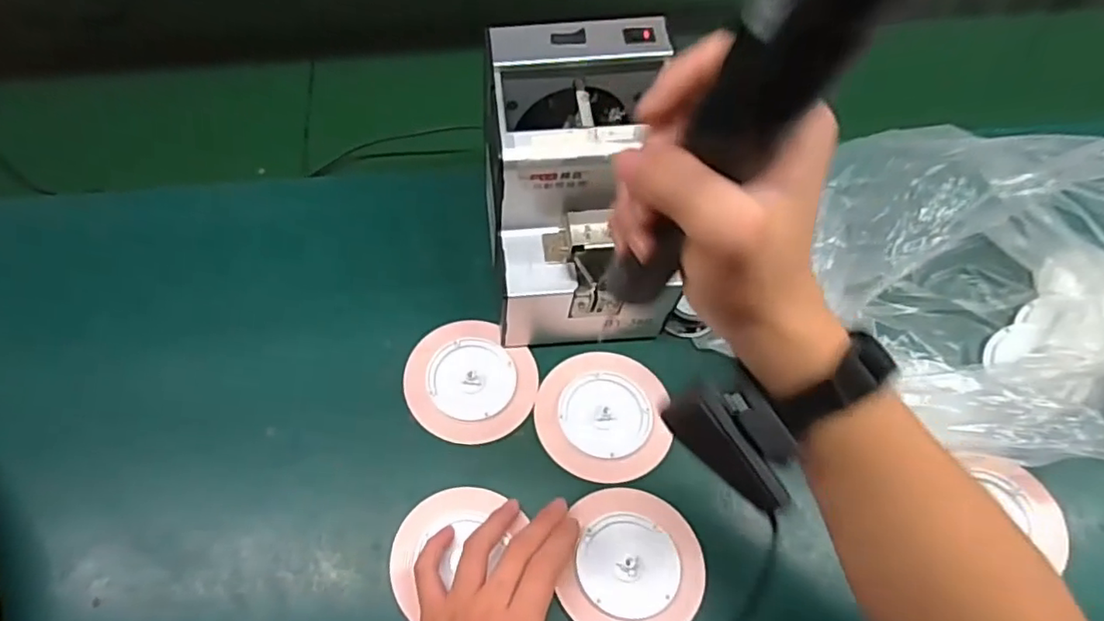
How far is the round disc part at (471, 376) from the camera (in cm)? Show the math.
Endpoints: (402, 382), (539, 382)
True size ≈ 10.7 cm
Size in pixels = 539 − 402 = 137 px
Focal length ≈ 600 px
Distance from the camera = focal length × true size ÷ size in pixels = 600 × 10.7 ÷ 137 = 46.9 cm
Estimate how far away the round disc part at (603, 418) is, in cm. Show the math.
Endpoints: (535, 428), (667, 429)
True size ≈ 10.0 cm
Size in pixels = √((667 − 535)² + (429 − 428)²) = 132 px
Distance from the camera = focal length × true size ÷ size in pixels = 600 × 10.0 ÷ 132 = 45.5 cm
